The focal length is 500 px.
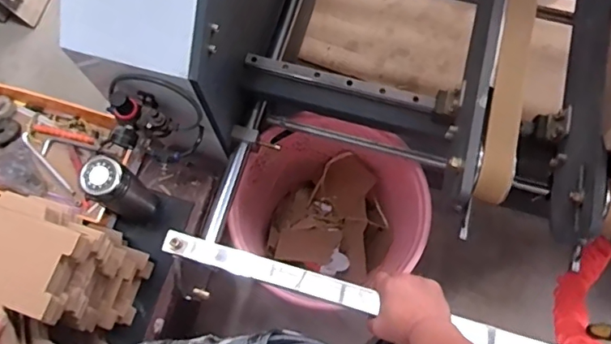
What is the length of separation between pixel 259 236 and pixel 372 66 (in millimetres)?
705

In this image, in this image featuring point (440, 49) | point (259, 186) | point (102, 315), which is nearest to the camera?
point (102, 315)

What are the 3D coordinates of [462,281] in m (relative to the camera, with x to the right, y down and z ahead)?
(0.429, 0.300, 1.387)

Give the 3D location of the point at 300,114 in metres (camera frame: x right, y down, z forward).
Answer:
(-0.012, -0.127, 1.105)

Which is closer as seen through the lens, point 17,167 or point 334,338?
point 17,167

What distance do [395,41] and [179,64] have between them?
1.057 meters

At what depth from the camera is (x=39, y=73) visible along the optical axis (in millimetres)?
1817

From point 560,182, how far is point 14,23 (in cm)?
209.5

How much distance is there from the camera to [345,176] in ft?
4.281

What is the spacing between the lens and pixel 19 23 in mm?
2004

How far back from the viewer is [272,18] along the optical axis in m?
1.104

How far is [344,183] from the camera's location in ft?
4.330

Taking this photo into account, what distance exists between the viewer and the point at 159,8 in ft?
2.355

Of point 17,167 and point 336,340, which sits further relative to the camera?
point 336,340

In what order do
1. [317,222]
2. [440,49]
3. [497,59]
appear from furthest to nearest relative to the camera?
[440,49] → [317,222] → [497,59]

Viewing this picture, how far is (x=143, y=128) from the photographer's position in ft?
2.835

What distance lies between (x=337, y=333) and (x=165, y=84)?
0.763m

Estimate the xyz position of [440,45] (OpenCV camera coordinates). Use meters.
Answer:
(0.438, -0.410, 1.613)

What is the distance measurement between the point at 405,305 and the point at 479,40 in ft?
1.588

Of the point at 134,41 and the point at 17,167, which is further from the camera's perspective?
the point at 17,167

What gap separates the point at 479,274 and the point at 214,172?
0.799m

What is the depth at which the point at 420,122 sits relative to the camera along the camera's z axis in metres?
0.897

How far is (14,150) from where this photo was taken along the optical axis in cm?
106.1
